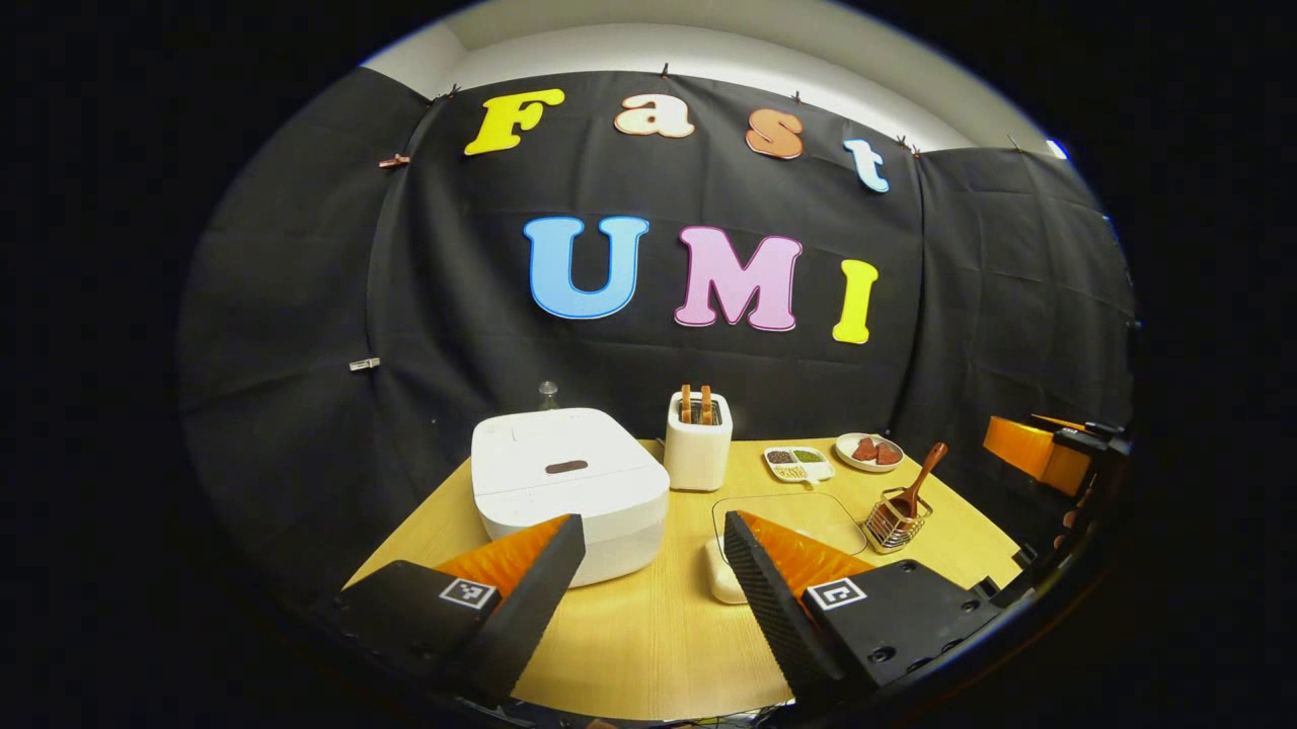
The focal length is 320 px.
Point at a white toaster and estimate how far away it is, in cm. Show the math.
Location: (699, 444)
Edges: (665, 435), (730, 442)
Size in pixels = sqrt((730 - 665)**2 + (442 - 435)**2) = 65 px
Physical size ~ 12.2 cm
Distance from the camera = focal length * physical size / size in pixels = 320 * 12.2 / 65 = 60.1 cm
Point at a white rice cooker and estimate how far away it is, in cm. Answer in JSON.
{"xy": [568, 497], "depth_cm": 29.6}
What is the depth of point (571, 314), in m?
0.811
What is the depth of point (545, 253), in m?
0.776
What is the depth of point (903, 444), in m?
0.744
